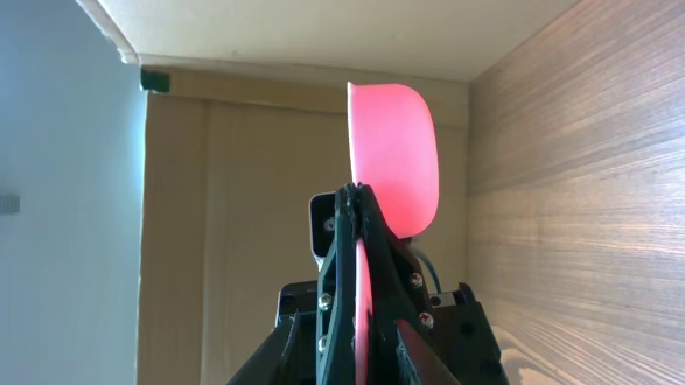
- Looking at this photo, what's the depth of the surface at (166, 74)? Round it.
- Around 82 centimeters.
- Tell me how far into the scene the surface at (127, 211) sits, measured from the camera. Round it.
- Around 170 centimeters.
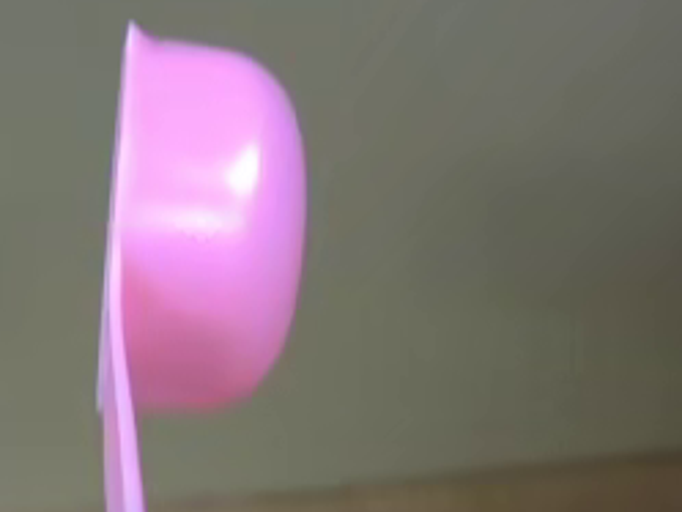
- Looking at this photo, what's the depth of the surface at (50, 280)? Round it.
- Around 45 centimeters.
- Tell me how far into the scene the surface at (321, 214) sits, measured from the camera. Round it.
- Around 45 centimeters.
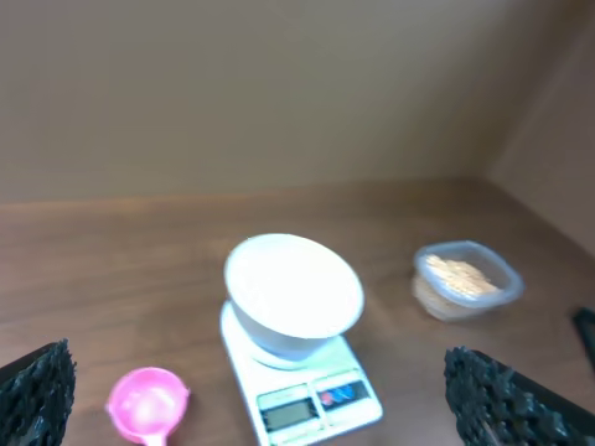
- Looking at this photo, what's the depth of the surface at (244, 289)? Round it.
- Around 51 centimeters.
- Tell me how far into the scene the surface at (83, 420) sits, measured from the camera. Round it.
- Around 39 centimeters.
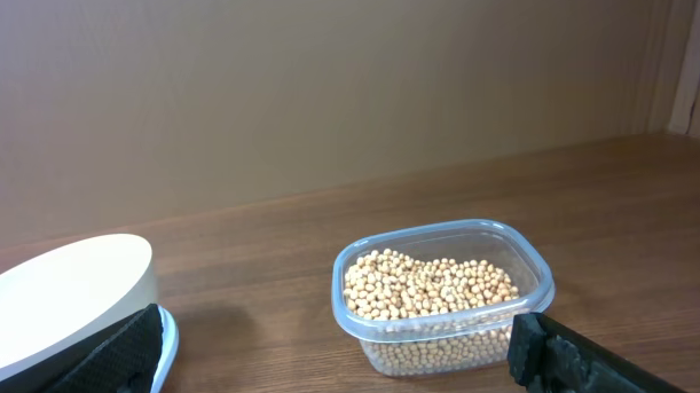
- Looking at this photo, what's the depth of the surface at (482, 376)? Round it.
- Around 28 centimeters.
- Tell me how far into the scene the surface at (532, 332) sits, measured from the camera. Round it.
- Around 9 centimeters.
